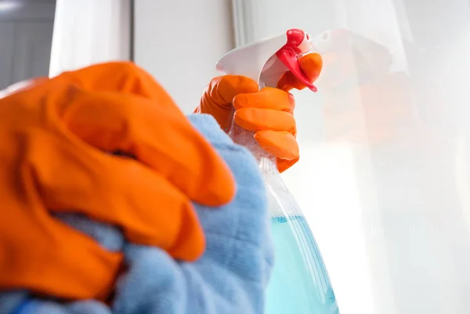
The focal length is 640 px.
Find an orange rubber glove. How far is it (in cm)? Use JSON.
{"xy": [262, 108], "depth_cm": 61.8}
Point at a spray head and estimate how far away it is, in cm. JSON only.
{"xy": [269, 59], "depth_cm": 65.2}
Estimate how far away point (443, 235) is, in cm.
69.9
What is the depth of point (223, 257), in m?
0.43
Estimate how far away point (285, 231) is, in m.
0.61
